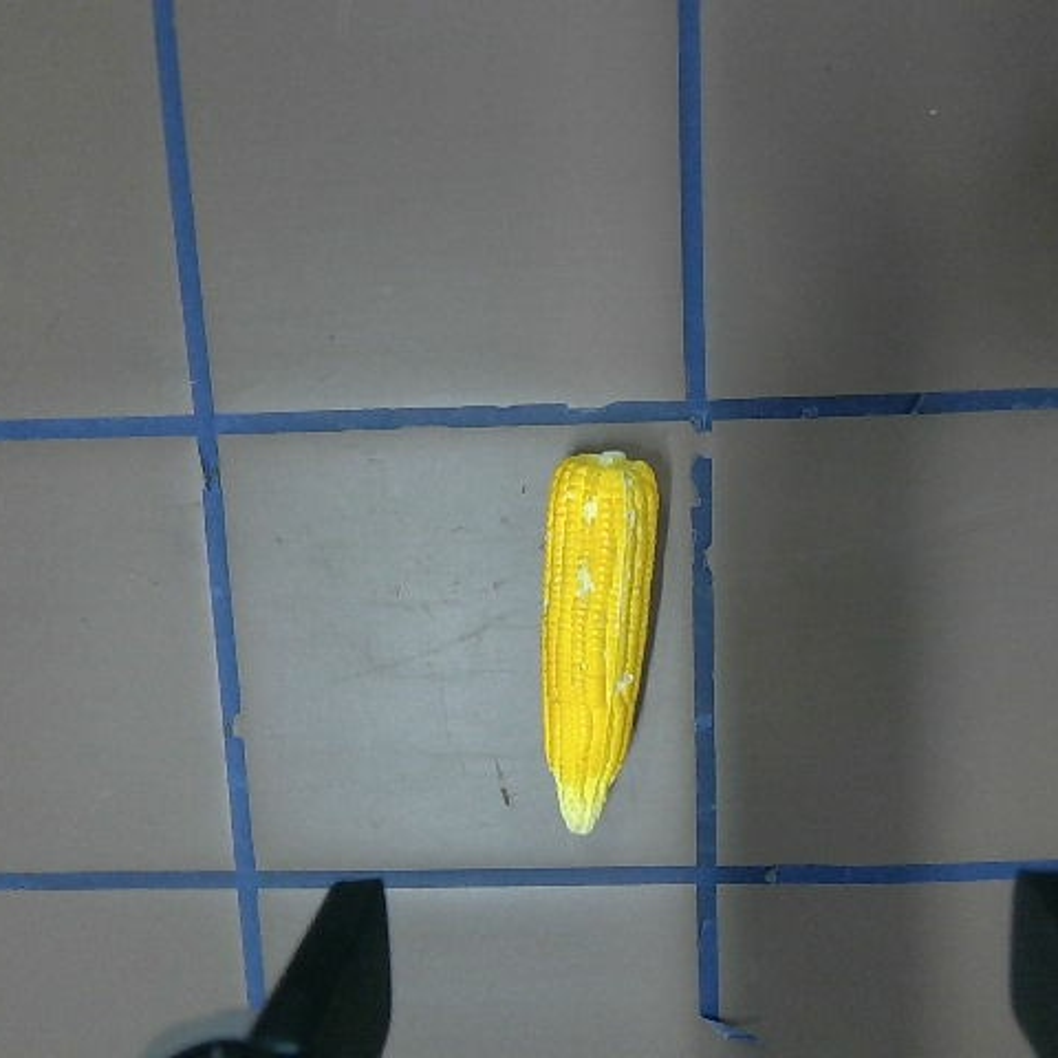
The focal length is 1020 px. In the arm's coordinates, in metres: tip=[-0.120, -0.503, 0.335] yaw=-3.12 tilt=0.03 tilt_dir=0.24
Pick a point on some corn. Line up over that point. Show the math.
Corn: pixel (602, 505)
Spot straight below the gripper: (661, 568)
Gap right in the image ≈ -0.025 m
Gap up in the image ≈ 0.036 m
Image right, in the arm's axes = (cos(yaw), sin(yaw)) = (cos(-3.12), sin(-3.12)) = (-1.000, -0.022)
Image up, in the arm's axes = (-sin(yaw), cos(yaw)) = (0.022, -1.000)
Move = gap right * image right + gap up * image up = -0.025 * (-1.000, -0.022) + 0.036 * (0.022, -1.000) = (0.026, -0.035) m
Goal = tip + move = (-0.120, -0.503) + (0.026, -0.035) = (-0.094, -0.538) m
Length of the move = sqrt(0.026^2 + (-0.035)^2) = 0.044 m
Lined up before the move (within 0.02 m)? 0.044 >= 0.02, so no
